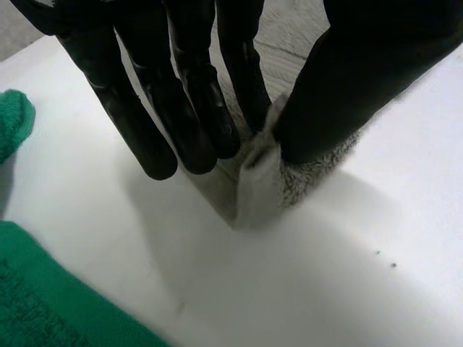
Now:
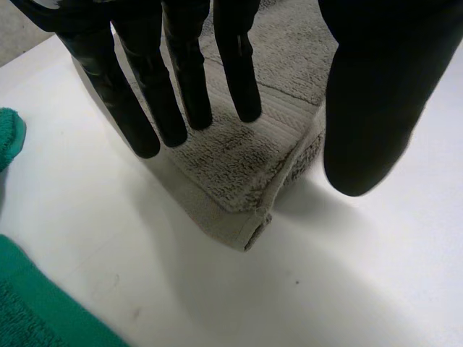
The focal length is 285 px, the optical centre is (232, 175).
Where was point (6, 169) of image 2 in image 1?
[13, 154]
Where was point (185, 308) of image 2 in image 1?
[242, 300]
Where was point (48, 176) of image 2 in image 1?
[60, 158]
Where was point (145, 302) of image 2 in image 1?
[188, 294]
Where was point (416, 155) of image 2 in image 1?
out of view
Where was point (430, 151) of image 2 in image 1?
out of view
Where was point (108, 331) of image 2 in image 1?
[144, 330]
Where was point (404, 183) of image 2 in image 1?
out of view
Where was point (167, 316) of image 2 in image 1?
[220, 311]
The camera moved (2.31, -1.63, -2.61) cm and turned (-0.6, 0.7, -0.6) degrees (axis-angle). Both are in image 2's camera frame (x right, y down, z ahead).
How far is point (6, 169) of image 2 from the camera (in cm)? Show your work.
Same point in image 1: (13, 154)
Lens distortion: small
Corrected for the turn = (13, 154) rotated by (0.6, -0.7, 0.6) degrees = (7, 148)
Parallax in y = 148 − 169 = -21 px
Pixels from centre = 148 − 175 = -27 px
Depth = (focal length × move down − pixels from centre × move ahead) / parallax = (285 × (-1.63) − (-27) × (-2.61)) / (-21) = (-464.55 − 70.47) / (-21) = -535.02 / (-21) = 25.5 cm
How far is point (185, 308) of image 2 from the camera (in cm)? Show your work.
Same point in image 1: (242, 300)
Lens distortion: small
Corrected for the turn = (242, 300) rotated by (0.6, -0.7, 0.6) degrees = (237, 296)
Parallax in x = 237 − 185 = 52 px
Pixels from centre = 237 − 232 = 5 px
Depth = (focal length × move right − pixels from centre × move ahead) / parallax = (285 × 2.31 − 5 × (-2.61)) / 52 = (658.35 − (-13.05)) / 52 = 671.4 / 52 = 12.9 cm
